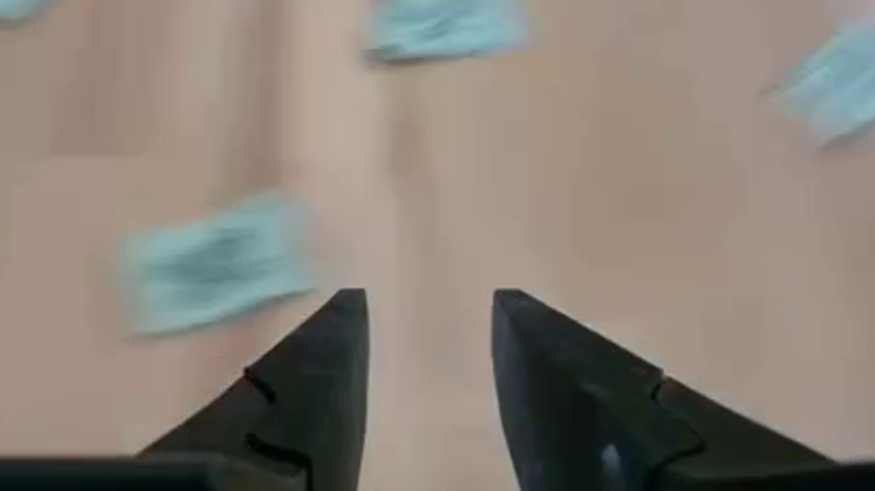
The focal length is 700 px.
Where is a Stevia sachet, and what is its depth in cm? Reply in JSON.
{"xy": [214, 263], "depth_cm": 22.7}
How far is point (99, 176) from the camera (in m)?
0.238
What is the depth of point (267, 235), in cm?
23.2
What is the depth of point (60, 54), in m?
0.258
